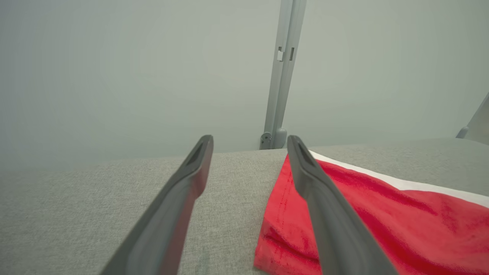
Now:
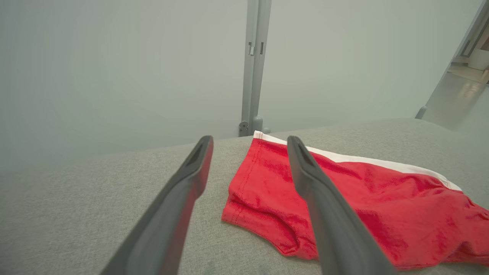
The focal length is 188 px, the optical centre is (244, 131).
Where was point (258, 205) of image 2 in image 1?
[306, 249]
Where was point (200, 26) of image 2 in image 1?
[228, 27]
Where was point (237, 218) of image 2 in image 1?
[276, 265]
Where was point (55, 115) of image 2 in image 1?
[71, 114]
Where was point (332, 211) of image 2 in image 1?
on the gripper
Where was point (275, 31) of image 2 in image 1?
[307, 36]
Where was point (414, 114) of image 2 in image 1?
[454, 134]
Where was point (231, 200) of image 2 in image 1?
[266, 236]
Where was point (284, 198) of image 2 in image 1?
hidden
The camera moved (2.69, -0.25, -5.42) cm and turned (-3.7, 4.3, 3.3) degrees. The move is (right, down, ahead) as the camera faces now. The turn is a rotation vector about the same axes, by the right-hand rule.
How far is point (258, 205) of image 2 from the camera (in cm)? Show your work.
In image 1: (306, 249)
Lens distortion: small
Without the rotation = (306, 249) rotated by (3.7, -4.3, -3.3) degrees = (295, 227)
Parallax in x = 295 - 258 = 37 px
Pixels from centre = 295 - 244 = 51 px
Depth = (focal length × move right - pixels from centre × move ahead) / parallax = (188 × 2.69 - 51 × (-5.42)) / 37 = (505.72 - (-276.42)) / 37 = 782.14 / 37 = 21.1 cm
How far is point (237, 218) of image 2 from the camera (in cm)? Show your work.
In image 1: (276, 265)
Lens distortion: small
Without the rotation = (276, 265) rotated by (3.7, -4.3, -3.3) degrees = (268, 245)
Parallax in x = 268 - 237 = 31 px
Pixels from centre = 268 - 244 = 24 px
Depth = (focal length × move right - pixels from centre × move ahead) / parallax = (188 × 2.69 - 24 × (-5.42)) / 31 = (505.72 - (-130.08)) / 31 = 635.8 / 31 = 20.5 cm
